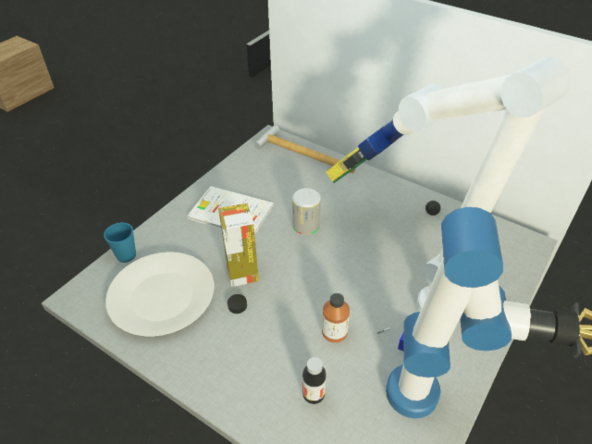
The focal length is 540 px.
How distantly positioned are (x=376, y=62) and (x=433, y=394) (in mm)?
890

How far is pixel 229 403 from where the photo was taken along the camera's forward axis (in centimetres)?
110.4

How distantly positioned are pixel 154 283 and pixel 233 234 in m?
0.27

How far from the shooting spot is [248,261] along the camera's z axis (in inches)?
50.12

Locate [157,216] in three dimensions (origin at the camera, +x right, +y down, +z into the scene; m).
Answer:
(-0.385, -0.014, 1.503)

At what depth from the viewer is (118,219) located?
2.61m

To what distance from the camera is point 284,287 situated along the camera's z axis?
51.96 inches

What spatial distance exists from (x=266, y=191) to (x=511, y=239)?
69.4 cm

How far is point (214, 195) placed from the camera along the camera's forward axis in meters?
1.55

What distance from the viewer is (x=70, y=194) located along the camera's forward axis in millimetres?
2739

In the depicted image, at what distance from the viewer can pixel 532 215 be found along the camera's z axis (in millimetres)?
1480

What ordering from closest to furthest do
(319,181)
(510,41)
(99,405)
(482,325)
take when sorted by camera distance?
(482,325)
(510,41)
(319,181)
(99,405)

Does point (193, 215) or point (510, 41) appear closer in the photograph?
point (510, 41)

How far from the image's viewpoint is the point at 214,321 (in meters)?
1.25

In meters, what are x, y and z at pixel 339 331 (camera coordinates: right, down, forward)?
(0.094, 0.241, 1.175)

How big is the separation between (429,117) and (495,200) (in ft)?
0.64

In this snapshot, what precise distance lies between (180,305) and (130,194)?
1598mm

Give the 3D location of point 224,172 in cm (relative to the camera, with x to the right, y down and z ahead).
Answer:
(-21.9, -15.1, 164.0)

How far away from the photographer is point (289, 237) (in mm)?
1442

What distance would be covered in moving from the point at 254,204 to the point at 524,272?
73.9 cm

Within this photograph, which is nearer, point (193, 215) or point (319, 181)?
point (193, 215)

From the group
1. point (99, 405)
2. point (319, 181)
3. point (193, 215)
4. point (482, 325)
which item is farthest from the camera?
point (99, 405)
